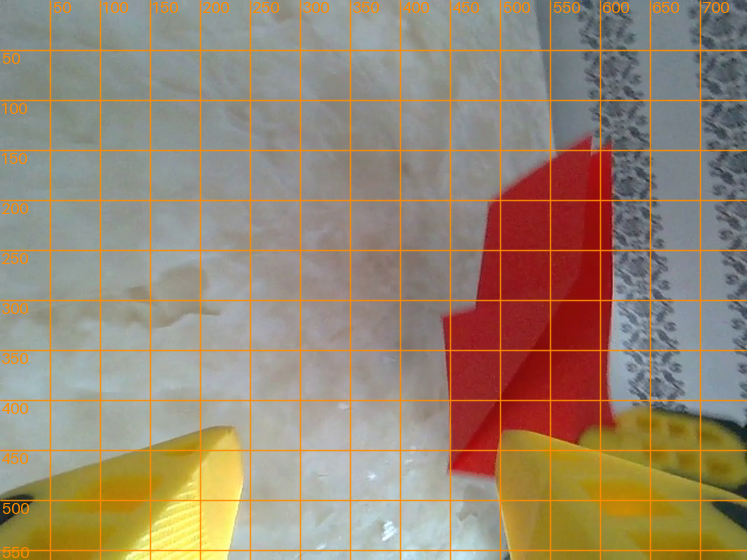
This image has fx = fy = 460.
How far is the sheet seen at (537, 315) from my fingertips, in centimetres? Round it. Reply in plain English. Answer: About 17 centimetres straight-line.
